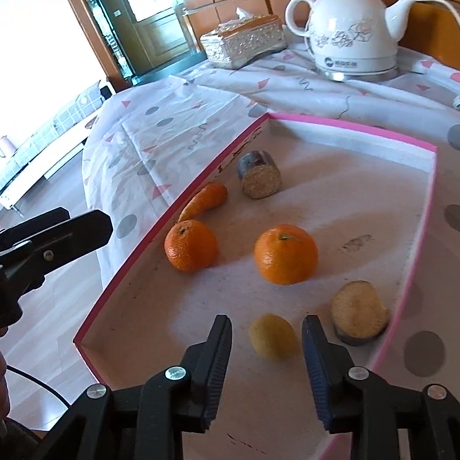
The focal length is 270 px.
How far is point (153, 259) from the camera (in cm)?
21.6
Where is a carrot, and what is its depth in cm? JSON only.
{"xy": [204, 201], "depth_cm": 22.2}
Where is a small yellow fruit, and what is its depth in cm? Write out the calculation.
Location: (274, 335)
Edge pixels: (253, 347), (293, 330)
Apparent span = sqrt((293 - 253)^2 + (347 - 330)^2) = 43 px
Actual span: about 2.6 cm
Distance = focal length * actual span / apparent span = 270 * 2.6 / 43 = 16.3 cm
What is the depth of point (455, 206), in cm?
19.2
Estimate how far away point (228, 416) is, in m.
0.145
